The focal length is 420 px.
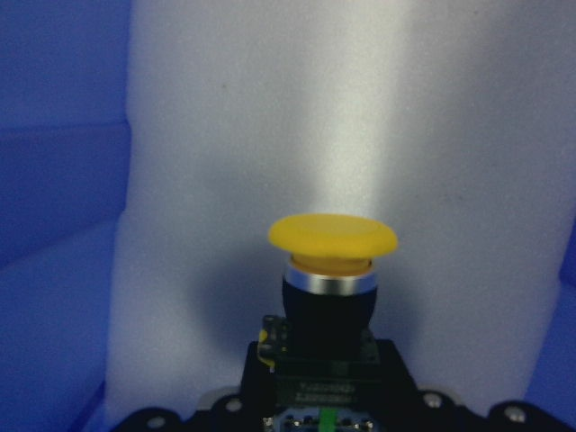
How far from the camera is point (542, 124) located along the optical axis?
15.3 centimetres

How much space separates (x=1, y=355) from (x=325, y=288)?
0.088m

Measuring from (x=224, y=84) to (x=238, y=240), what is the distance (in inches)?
2.31

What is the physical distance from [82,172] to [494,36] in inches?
5.70

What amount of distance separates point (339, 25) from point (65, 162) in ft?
0.327

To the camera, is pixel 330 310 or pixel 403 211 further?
pixel 403 211

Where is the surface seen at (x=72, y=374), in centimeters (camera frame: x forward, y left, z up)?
(14.6, 7.6, -5.6)

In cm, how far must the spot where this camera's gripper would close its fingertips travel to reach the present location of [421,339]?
4.5

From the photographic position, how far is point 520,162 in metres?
0.156

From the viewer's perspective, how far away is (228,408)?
10.7cm

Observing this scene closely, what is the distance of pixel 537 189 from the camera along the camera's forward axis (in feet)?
0.520

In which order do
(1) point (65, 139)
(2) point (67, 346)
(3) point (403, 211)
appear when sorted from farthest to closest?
(3) point (403, 211) > (2) point (67, 346) > (1) point (65, 139)

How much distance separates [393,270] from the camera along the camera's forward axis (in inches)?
6.55

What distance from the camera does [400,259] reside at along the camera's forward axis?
0.542 ft

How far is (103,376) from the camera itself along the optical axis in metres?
0.174

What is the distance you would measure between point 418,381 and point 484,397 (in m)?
0.030

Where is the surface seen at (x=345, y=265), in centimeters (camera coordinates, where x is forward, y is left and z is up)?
(13.0, -1.7, -1.5)

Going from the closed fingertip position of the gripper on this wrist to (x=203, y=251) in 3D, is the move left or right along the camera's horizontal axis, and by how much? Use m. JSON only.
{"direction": "left", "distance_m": 0.046}

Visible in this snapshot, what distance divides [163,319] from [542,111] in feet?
0.543

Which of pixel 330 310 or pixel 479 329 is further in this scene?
pixel 479 329

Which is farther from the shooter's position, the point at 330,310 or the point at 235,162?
the point at 235,162

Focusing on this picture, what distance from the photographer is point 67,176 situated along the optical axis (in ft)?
0.391

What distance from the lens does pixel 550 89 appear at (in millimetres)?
150

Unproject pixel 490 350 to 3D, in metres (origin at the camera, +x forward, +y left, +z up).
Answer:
(0.173, -0.083, -0.056)

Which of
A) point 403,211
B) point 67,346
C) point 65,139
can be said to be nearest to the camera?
point 65,139

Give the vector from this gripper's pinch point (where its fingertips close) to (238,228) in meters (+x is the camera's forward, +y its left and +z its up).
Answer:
(0.002, 0.032, 0.053)
